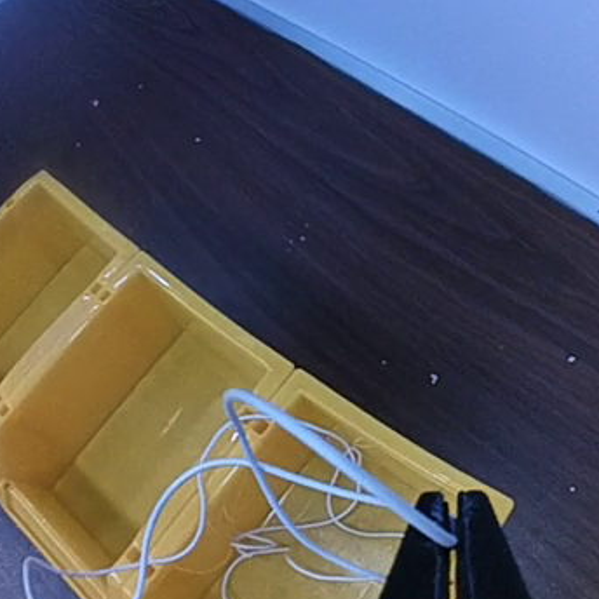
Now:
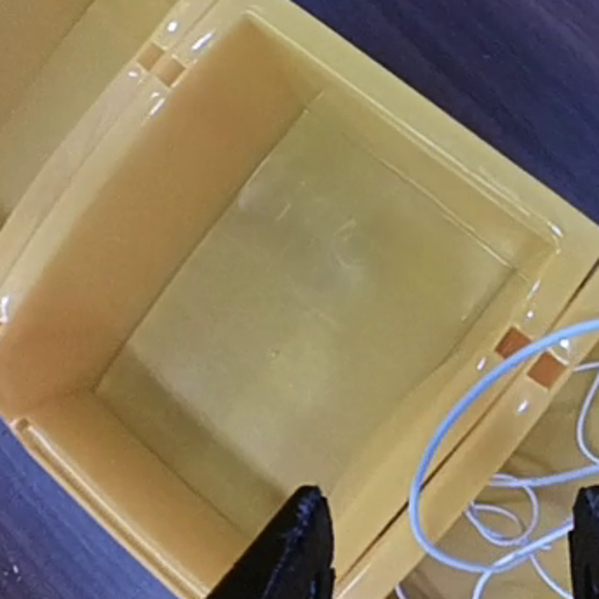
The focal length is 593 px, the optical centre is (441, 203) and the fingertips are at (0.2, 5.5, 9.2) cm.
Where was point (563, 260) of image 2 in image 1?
[269, 379]
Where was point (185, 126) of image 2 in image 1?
[111, 325]
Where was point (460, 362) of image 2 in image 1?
[227, 439]
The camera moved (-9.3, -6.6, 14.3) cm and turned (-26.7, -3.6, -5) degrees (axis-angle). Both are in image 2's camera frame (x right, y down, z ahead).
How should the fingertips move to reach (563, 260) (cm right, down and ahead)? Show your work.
In image 1: (269, 379)
Lens distortion: too large to triangulate
Depth ≈ 13.4 cm
Right of the camera = (x - centre x) · depth / focal length = (563 - 441) · 13.4 / 593 = 2.8 cm
Down from the camera = (y - centre y) · depth / focal length = (260 - 203) · 13.4 / 593 = 1.3 cm
Offset = (right, down, depth) - fingertips = (2.8, 1.3, 13.4) - (0.2, 5.5, 9.2) = (2.6, -4.2, 4.2) cm
Would the fingertips close on that exact spot? no
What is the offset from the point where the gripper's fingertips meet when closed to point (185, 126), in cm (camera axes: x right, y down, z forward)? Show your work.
In image 1: (111, 325)
Lens distortion: too large to triangulate
Depth ≈ 15.5 cm
Right of the camera ≈ -7.2 cm
Down from the camera ≈ -2.2 cm
Offset = (right, down, depth) - fingertips = (-7.2, -2.2, 15.5) - (0.2, 5.5, 9.2) = (-7.4, -7.7, 6.3) cm
Would the fingertips close on that exact spot? no
